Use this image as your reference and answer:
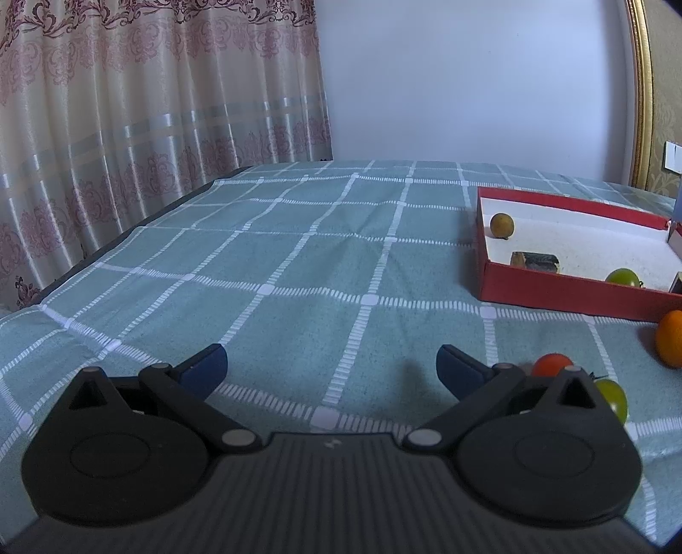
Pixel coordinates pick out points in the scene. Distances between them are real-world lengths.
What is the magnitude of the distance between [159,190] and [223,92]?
359 mm

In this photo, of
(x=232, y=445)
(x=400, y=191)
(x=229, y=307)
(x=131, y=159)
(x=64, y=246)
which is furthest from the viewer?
(x=131, y=159)

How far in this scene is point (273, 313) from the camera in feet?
0.769

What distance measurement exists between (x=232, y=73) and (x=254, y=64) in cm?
14.8

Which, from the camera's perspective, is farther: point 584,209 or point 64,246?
point 64,246

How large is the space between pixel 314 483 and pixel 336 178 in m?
0.523

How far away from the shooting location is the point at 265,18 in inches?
36.02

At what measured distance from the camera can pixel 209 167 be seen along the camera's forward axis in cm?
94.4

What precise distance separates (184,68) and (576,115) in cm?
127.4

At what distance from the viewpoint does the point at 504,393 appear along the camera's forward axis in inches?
2.93

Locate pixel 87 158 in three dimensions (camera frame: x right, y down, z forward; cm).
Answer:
(-62.0, -28.1, 58.9)

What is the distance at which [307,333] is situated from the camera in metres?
0.212

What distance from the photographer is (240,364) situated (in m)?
0.189

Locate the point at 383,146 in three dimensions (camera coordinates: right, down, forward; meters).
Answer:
(0.204, -0.493, 1.197)

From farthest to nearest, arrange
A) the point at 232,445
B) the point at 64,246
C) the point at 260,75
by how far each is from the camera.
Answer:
the point at 260,75
the point at 64,246
the point at 232,445

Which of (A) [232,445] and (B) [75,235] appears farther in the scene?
(B) [75,235]

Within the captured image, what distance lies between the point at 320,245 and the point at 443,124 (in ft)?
3.160

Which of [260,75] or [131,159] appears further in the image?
[260,75]

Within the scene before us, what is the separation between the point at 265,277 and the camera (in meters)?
0.280

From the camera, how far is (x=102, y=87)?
1.846 feet

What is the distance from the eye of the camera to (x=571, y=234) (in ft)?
0.955

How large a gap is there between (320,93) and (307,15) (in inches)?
14.71

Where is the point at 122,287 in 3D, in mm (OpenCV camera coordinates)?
(-224, 18, 286)
